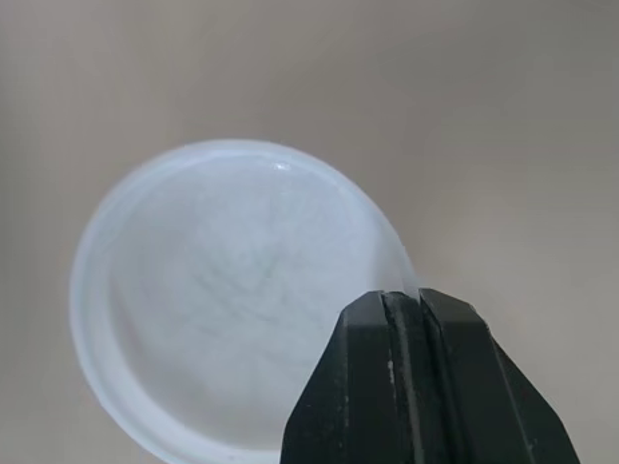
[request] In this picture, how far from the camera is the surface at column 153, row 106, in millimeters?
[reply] 124
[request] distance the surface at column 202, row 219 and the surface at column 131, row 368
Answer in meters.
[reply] 0.033
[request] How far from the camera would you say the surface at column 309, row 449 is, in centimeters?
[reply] 5.8
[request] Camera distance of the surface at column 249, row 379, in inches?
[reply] 4.3
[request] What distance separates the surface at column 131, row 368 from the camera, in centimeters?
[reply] 10.9
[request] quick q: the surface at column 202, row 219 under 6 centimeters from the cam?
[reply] No.
